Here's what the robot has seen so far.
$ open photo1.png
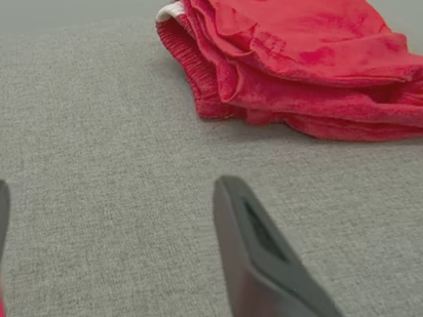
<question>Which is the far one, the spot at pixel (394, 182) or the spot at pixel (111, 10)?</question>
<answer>That's the spot at pixel (111, 10).</answer>
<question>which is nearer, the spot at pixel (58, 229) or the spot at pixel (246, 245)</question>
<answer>The spot at pixel (246, 245) is the nearer one.</answer>
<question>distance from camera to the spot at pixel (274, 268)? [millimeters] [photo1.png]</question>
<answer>Roughly 87 mm from the viewpoint.</answer>
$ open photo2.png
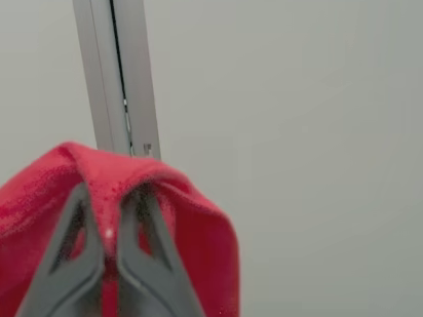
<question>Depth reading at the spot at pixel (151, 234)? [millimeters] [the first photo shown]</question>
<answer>Around 221 mm.</answer>
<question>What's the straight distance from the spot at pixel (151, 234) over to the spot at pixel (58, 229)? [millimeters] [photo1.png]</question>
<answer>roughly 40 mm</answer>
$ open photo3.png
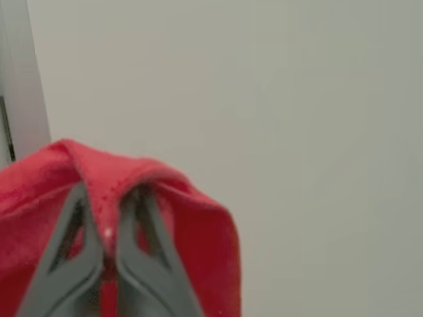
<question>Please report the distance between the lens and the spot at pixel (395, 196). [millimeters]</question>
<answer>The depth is 376 mm.</answer>
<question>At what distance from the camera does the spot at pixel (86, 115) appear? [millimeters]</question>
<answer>I'd say 358 mm.</answer>
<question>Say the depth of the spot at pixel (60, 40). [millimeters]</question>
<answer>345 mm.</answer>
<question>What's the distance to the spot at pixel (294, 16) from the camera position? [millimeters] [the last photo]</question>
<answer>I'd say 346 mm.</answer>
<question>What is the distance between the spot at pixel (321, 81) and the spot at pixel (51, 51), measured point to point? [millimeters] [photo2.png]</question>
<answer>The distance is about 281 mm.</answer>
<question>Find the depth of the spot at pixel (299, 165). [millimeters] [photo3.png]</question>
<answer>Around 371 mm.</answer>
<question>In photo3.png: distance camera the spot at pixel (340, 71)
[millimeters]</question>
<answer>Maybe 356 mm.</answer>
